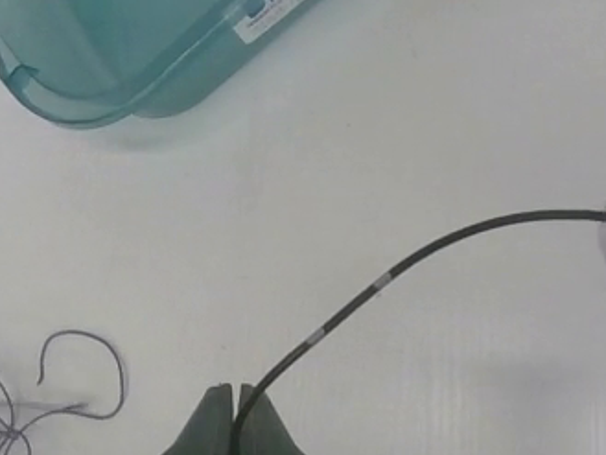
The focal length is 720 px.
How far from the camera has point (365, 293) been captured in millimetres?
406

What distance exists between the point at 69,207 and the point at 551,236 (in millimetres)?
309

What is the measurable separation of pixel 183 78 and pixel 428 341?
7.79 inches

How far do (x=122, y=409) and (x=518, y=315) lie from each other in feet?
0.805

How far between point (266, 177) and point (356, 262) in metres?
0.079

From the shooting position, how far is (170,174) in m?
0.467

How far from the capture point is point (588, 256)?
37.2 centimetres

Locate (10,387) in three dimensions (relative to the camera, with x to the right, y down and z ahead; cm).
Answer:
(-20.5, 11.1, 47.6)

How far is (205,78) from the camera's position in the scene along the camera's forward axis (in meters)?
0.435

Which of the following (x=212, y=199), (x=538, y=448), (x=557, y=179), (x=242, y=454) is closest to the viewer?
(x=242, y=454)

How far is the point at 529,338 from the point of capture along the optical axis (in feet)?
1.221

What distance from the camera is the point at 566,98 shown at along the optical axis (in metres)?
0.394

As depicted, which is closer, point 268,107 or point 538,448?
point 538,448

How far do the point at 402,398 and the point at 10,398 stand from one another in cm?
27.3

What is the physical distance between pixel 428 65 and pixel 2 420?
1.180ft

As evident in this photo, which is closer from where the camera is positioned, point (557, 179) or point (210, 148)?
point (557, 179)

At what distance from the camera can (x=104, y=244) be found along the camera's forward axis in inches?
18.66

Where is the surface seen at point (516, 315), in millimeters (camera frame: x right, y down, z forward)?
(109, 46, 377)

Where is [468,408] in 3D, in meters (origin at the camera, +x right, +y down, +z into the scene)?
(0.086, 0.094, 0.374)

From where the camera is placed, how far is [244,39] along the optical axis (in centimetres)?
42.3

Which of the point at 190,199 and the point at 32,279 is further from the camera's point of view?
the point at 32,279

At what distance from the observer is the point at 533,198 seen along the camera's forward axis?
0.388 metres

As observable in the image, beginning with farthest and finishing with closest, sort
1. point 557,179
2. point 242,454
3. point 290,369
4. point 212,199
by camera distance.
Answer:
point 212,199 > point 290,369 > point 557,179 > point 242,454
